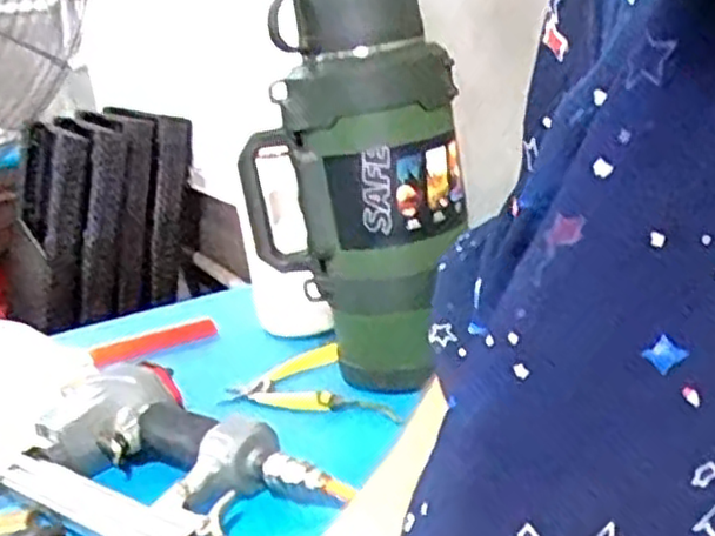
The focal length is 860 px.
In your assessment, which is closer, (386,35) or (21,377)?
(386,35)

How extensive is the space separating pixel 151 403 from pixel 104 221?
1259 millimetres

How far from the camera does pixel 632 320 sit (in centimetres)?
18.5

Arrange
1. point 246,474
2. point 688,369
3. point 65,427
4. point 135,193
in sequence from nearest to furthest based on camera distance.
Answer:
1. point 688,369
2. point 246,474
3. point 65,427
4. point 135,193

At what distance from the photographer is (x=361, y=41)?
70.9cm

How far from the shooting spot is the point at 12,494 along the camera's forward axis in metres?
0.654

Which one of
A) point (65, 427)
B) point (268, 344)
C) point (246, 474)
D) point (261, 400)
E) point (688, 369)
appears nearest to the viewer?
point (688, 369)

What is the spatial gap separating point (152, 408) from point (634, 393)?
58.3cm

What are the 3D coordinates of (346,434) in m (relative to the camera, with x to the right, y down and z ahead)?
(-0.009, 0.141, 0.727)

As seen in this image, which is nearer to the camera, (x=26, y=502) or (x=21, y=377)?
(x=26, y=502)

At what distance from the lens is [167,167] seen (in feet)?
6.555

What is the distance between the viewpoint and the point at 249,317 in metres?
1.002

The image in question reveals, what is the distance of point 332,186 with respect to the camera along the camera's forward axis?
729 millimetres

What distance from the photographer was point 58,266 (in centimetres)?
183.1

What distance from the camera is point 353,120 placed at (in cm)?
69.6

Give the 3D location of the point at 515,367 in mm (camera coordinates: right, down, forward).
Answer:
(36, 23, 195)

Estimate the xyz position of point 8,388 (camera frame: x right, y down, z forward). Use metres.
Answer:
(-0.338, 0.117, 0.852)

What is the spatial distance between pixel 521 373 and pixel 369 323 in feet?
1.871

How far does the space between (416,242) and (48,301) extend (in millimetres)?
1359

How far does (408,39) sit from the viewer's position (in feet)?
2.334

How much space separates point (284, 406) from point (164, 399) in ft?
0.351

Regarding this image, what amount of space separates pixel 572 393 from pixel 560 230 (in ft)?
0.141

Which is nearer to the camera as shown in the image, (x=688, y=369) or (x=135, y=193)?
(x=688, y=369)
